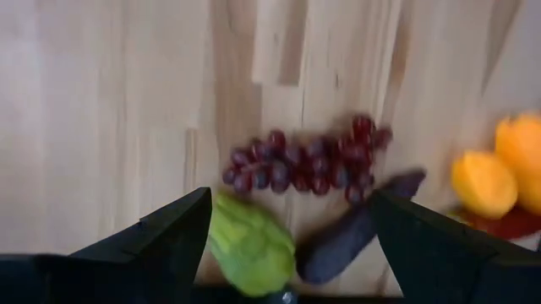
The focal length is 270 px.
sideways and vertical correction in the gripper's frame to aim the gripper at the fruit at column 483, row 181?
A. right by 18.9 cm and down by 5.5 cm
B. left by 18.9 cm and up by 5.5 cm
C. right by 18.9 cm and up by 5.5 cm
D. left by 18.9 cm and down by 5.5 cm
A. right by 18.9 cm and down by 5.5 cm
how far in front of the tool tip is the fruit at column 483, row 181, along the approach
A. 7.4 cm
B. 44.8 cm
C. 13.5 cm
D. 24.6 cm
C. 13.5 cm
